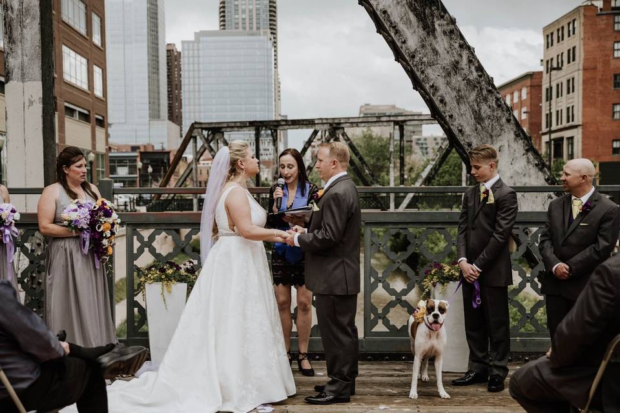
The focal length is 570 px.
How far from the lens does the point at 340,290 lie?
4.55 metres

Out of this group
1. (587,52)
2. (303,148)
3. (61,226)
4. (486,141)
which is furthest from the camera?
(587,52)

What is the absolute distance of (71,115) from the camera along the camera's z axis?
4569 centimetres

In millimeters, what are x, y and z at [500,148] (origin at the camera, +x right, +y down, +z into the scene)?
(1463, -445, 4367)

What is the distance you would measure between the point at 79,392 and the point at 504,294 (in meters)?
3.49

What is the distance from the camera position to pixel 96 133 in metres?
51.7

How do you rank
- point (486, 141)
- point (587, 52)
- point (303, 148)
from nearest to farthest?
point (486, 141) → point (303, 148) → point (587, 52)

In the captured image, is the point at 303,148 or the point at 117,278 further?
the point at 117,278

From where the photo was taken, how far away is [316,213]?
4.62m

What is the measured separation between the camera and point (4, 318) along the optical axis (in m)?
2.78

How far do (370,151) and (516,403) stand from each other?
54.6 metres

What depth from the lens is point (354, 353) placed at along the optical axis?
4.64 m

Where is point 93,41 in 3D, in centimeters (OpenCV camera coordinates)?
(-1921, -1463, 5031)

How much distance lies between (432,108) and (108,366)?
112 inches

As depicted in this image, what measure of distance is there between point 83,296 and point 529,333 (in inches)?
173

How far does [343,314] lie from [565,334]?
2083 millimetres

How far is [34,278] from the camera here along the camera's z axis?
234 inches

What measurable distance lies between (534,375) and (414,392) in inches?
72.3

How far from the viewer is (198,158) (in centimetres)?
1444

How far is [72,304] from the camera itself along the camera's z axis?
5145 millimetres

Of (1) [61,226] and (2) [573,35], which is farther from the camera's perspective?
(2) [573,35]

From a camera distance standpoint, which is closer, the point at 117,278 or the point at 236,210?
the point at 236,210

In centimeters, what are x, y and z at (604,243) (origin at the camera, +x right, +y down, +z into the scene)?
(232, 29, 448)
